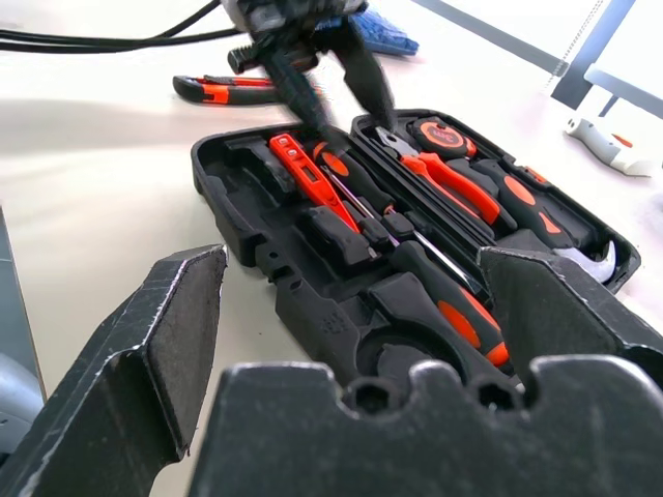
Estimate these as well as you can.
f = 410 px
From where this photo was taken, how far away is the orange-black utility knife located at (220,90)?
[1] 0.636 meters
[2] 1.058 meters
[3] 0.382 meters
3
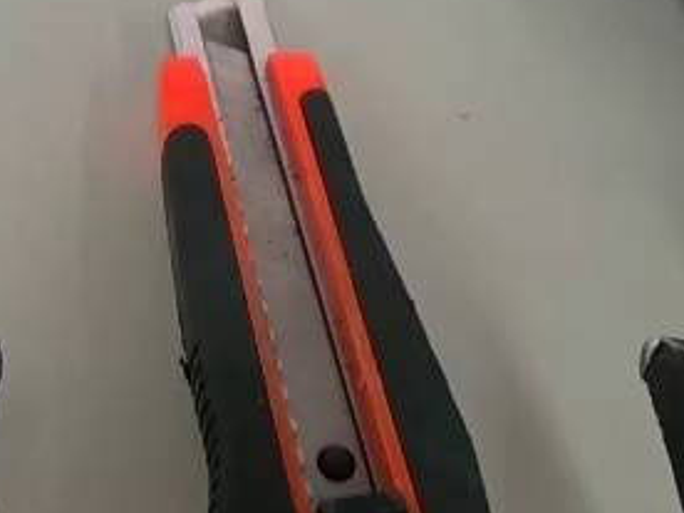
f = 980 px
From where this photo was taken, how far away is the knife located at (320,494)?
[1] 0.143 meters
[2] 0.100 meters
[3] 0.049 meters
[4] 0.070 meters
2
